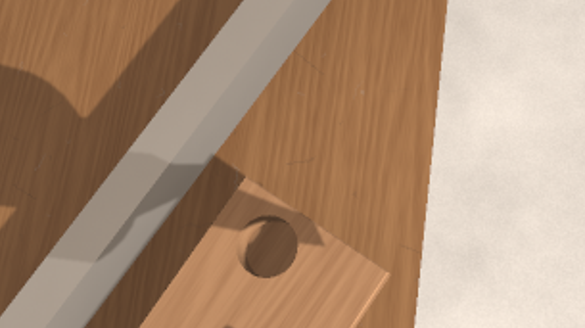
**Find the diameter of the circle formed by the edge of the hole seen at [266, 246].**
about 2.1 cm

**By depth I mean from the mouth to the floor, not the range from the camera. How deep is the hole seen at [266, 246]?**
about 1.1 cm

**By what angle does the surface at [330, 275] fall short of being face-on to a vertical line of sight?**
about 0°

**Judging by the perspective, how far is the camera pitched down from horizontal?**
about 69°

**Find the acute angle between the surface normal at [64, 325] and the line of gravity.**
about 90°

